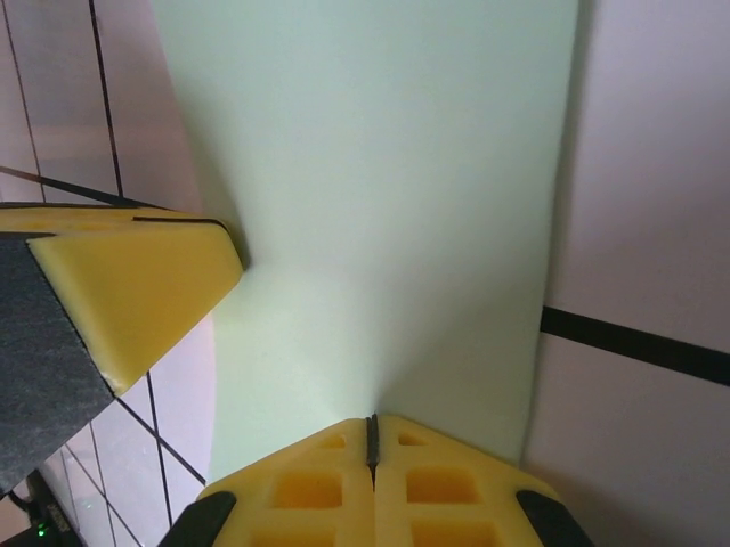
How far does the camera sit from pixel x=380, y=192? 0.081 m.
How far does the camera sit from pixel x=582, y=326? 0.063 m.
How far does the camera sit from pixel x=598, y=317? 0.061 m.
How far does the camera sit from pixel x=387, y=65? 0.074 m.
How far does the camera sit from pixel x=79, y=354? 0.092 m.
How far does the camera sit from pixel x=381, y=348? 0.090 m.
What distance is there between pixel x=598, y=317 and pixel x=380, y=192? 0.041 m.
